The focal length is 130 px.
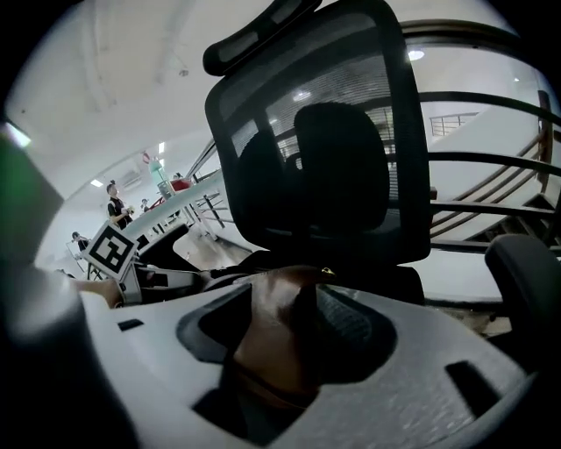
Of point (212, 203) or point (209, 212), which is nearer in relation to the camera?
point (212, 203)

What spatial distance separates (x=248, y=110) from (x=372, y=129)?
0.832 ft

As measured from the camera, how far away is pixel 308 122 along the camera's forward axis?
189 millimetres

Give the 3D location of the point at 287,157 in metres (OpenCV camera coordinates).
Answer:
(0.011, -0.120, 0.236)

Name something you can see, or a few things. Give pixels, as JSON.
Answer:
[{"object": "bag", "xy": [276, 338]}, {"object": "small gold fitting", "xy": [326, 271]}]

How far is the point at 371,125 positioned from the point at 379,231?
162 millimetres

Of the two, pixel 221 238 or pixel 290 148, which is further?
pixel 221 238

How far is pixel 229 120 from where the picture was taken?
27.8 cm

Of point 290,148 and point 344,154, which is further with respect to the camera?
point 290,148

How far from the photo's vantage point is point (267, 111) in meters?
0.22

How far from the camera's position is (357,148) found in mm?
165

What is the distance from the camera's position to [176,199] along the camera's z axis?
21.69 inches

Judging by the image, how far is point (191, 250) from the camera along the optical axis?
5.931 ft

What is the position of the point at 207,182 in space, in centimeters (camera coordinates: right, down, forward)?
(-41.4, -21.2, 66.3)

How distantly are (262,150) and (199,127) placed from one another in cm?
389.2

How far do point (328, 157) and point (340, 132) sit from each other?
0.04 m

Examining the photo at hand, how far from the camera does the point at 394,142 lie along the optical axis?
131 millimetres

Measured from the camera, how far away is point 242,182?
326 millimetres
